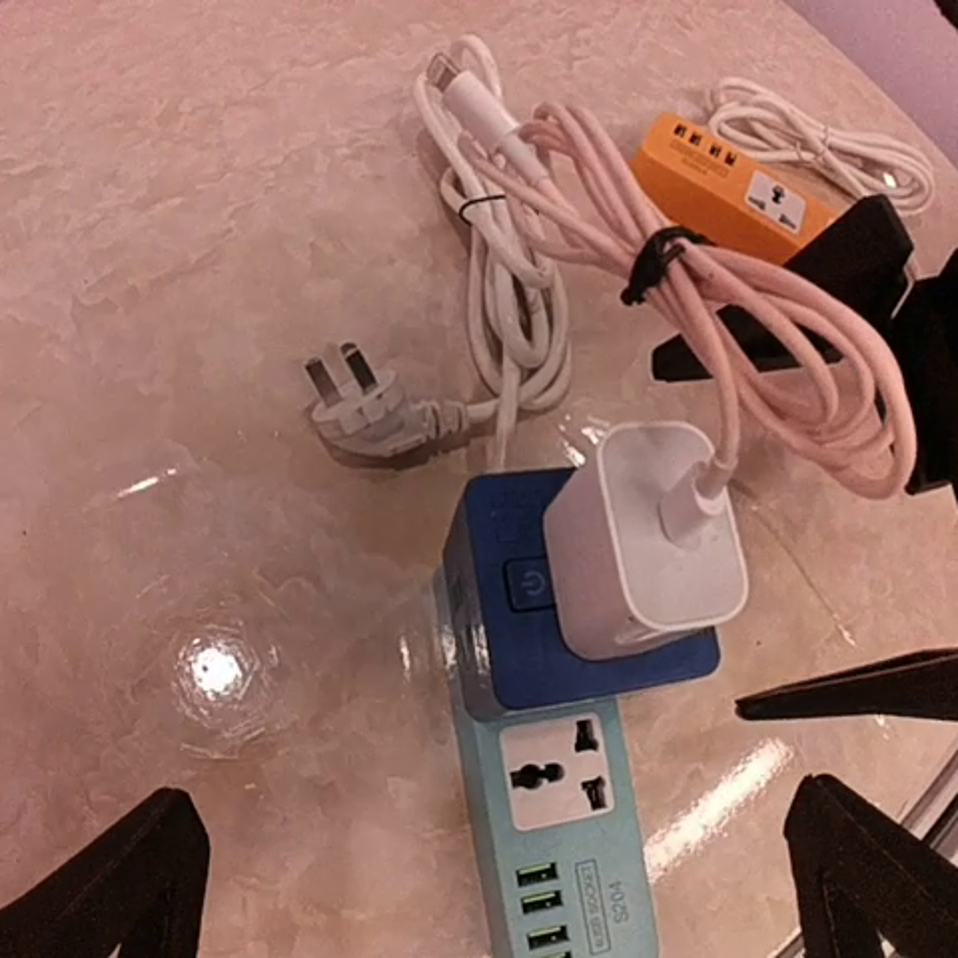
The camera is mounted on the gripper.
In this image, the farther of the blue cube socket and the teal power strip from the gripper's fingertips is the teal power strip.
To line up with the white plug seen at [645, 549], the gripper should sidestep right.
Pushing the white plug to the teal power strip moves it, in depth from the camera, farther
